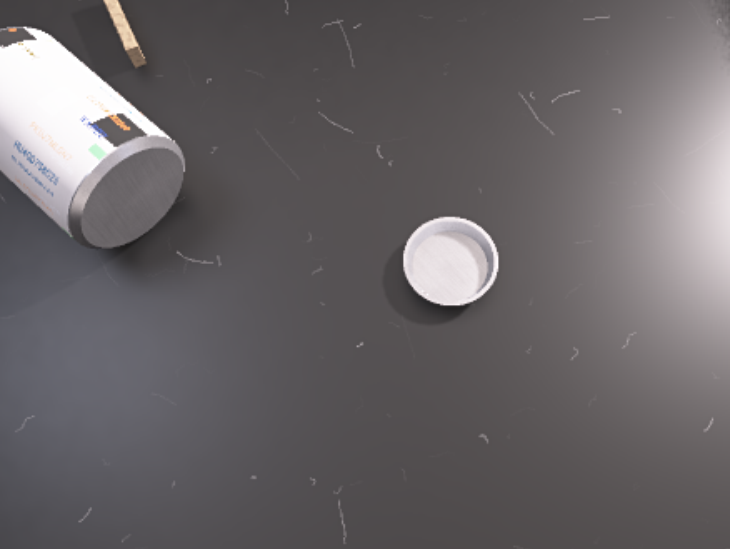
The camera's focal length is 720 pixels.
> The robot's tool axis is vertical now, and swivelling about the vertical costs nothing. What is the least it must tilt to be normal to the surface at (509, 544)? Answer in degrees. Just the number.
0
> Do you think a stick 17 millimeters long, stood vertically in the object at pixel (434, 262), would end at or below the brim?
No.
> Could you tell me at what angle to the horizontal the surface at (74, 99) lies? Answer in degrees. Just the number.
22
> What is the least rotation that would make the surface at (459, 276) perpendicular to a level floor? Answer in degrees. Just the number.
90
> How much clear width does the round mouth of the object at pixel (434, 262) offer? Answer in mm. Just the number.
49
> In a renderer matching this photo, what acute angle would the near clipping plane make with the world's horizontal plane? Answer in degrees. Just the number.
21
